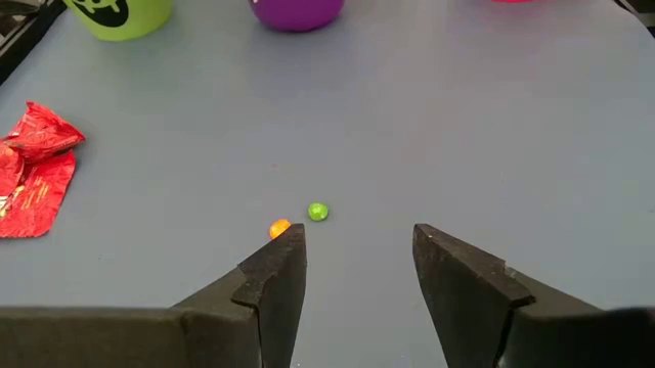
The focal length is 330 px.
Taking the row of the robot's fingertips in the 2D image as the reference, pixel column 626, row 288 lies below it.
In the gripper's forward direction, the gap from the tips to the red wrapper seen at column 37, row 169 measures 182 mm.
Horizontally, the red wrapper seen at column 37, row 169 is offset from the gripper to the left.
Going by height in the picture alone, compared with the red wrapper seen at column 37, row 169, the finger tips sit lower.
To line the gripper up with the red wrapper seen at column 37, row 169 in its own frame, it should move 271 mm to the left and 29 mm down.
